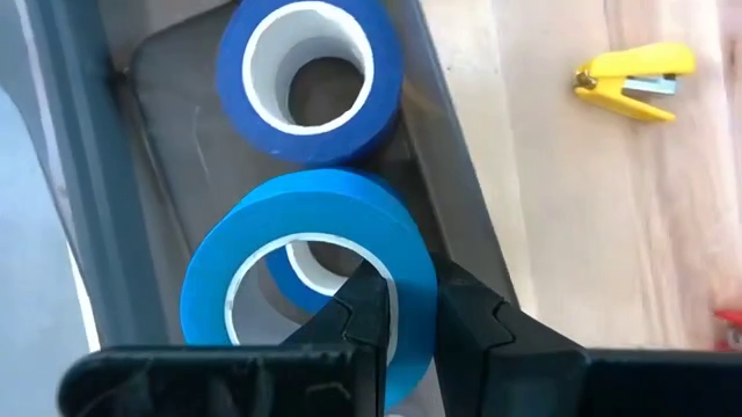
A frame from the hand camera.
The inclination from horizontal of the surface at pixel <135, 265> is 74°.
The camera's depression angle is 84°.
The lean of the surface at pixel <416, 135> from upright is 89°.
